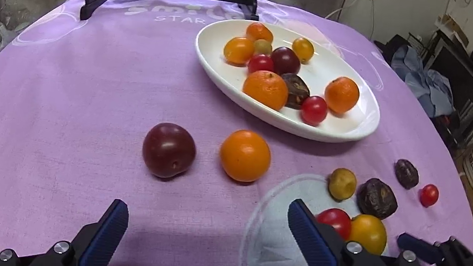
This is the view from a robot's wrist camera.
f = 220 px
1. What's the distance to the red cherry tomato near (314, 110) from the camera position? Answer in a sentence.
The camera is 0.197 metres from the red cherry tomato near (314, 110).
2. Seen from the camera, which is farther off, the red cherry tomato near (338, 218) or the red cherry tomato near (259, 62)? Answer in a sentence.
It would be the red cherry tomato near (259, 62).
